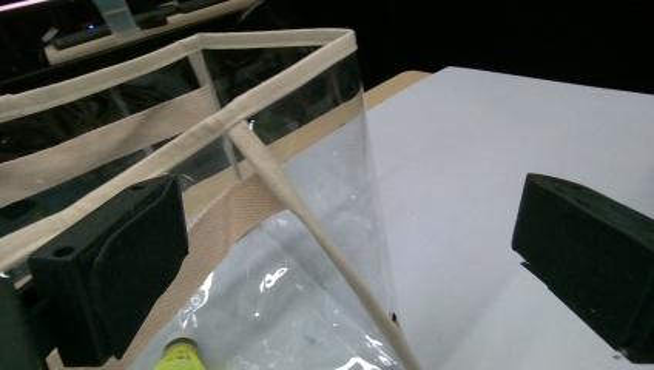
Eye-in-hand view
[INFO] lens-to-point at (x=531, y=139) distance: 16 inches
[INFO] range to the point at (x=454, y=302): 10 inches
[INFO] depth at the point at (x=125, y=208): 3 inches
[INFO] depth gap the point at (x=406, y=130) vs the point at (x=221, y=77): 9 inches
